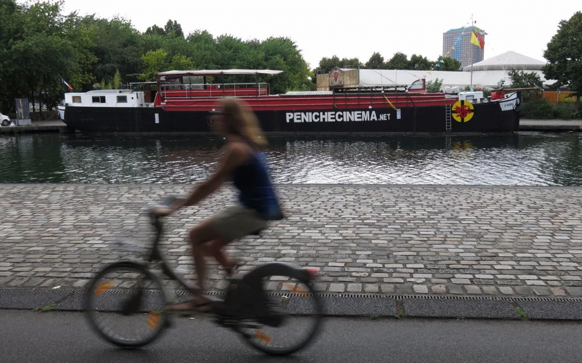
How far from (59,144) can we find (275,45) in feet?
123

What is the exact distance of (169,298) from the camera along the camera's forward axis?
3773mm

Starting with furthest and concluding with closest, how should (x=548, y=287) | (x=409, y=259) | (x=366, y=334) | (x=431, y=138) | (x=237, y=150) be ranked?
(x=431, y=138) > (x=409, y=259) > (x=548, y=287) > (x=366, y=334) > (x=237, y=150)

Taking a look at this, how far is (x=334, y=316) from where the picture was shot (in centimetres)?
440

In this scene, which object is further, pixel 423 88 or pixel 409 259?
pixel 423 88

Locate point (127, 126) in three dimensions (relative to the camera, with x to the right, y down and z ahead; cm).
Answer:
(-1099, -371, 3481)

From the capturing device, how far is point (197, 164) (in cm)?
1833

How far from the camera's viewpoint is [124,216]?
26.9ft

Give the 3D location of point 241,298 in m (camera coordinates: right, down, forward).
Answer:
(-0.34, 0.82, 3.62)

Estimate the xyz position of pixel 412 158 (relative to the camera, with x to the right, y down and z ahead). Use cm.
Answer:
(461, -88, 1959)

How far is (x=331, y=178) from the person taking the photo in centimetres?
1459

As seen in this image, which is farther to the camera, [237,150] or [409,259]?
[409,259]

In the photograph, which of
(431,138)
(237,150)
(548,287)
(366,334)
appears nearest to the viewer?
(237,150)

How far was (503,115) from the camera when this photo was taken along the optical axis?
31344mm

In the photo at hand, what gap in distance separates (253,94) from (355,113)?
7.22 m

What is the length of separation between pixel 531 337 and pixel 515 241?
2675 mm

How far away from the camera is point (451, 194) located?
969 centimetres

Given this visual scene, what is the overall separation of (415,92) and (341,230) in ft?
93.0

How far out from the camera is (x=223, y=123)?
359 cm

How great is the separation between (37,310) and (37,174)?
1282 centimetres

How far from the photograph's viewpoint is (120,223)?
7.70m

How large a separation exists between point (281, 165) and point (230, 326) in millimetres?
14330

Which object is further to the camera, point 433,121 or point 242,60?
point 242,60
